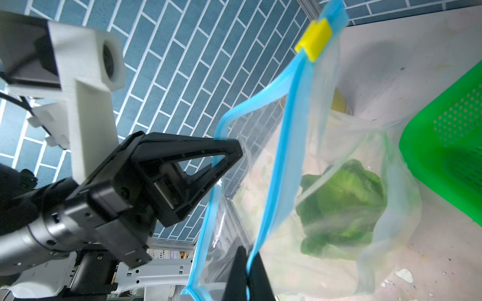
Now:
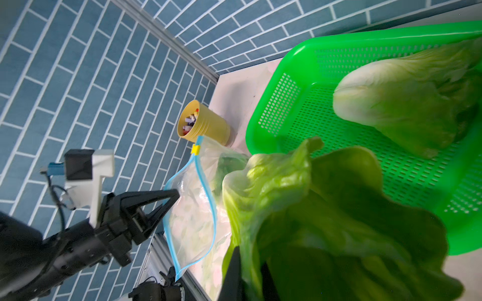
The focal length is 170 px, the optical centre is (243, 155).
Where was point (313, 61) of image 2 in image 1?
out of view
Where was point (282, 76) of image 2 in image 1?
out of view
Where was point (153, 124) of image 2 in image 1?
[245, 84]
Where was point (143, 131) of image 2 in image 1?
[234, 90]
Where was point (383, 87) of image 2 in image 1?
out of view
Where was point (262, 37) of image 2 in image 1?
out of view
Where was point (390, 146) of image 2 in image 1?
out of view
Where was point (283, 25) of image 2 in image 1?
out of view
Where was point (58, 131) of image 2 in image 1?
[163, 77]
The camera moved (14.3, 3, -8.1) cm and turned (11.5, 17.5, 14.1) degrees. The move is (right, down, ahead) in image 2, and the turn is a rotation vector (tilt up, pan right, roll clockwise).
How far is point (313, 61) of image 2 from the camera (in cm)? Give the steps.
Same point in image 1: out of view, so can't triangulate
Estimated depth ≈ 38.8 cm
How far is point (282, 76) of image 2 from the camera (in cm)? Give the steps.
Same point in image 1: out of view, so can't triangulate
Estimated depth ≈ 40.8 cm
